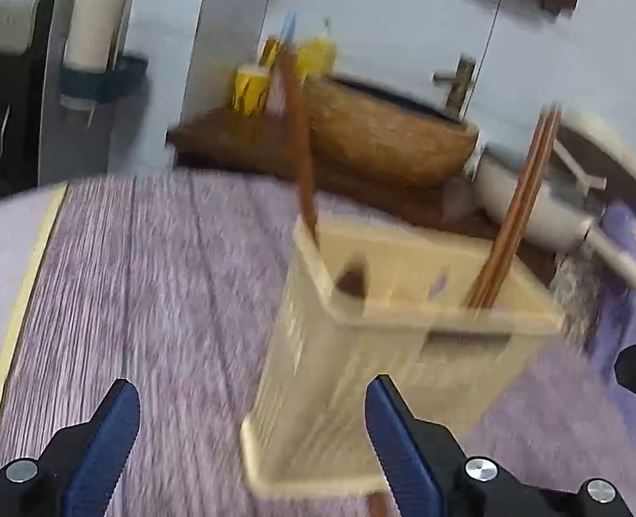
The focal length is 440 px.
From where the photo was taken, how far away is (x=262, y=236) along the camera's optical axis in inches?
19.87

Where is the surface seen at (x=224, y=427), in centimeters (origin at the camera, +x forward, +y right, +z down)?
(27.3, -6.0, 11.3)

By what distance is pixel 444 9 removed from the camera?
3.211 ft

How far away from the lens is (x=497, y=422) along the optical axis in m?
0.353

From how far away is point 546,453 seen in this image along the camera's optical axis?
33.5cm

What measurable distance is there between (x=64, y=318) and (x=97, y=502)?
0.908 feet

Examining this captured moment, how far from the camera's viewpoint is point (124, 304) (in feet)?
1.112

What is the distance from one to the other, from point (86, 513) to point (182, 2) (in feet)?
2.872

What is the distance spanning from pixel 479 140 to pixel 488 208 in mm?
397

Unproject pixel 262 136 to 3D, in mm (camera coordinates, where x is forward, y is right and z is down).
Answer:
(866, -109, -248)

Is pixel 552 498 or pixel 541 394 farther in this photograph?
pixel 541 394

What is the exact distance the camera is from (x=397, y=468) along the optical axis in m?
0.090

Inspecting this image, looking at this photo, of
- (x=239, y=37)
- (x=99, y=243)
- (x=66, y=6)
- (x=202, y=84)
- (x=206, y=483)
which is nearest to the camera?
(x=206, y=483)

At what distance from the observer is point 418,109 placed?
1.010 meters

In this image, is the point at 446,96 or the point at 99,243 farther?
the point at 446,96

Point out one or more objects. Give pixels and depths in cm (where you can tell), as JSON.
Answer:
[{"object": "round table", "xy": [145, 307], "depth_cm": 34.6}, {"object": "brown handle", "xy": [299, 149]}, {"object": "cream utensil holder", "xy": [395, 350], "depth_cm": 18.0}]

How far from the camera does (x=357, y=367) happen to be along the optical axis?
181 millimetres

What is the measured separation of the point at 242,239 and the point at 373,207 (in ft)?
1.116
